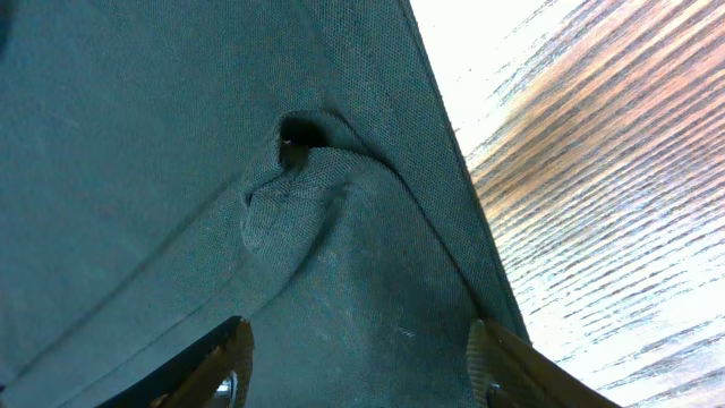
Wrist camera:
> Estimate how far from the lens the spot at x=494, y=291 is. A rough figure will do. Reply in plain English.
The camera is separated from the spot at x=494, y=291 by 137 mm.
> Estimate how far from the lens the spot at x=656, y=371 is. A rough figure will do. Reply in plain English.
The camera is separated from the spot at x=656, y=371 by 125 mm.
> Estimate how far from the lens the spot at x=649, y=271 is. A rough figure will do. Reply in plain English.
The camera is separated from the spot at x=649, y=271 by 116 mm.
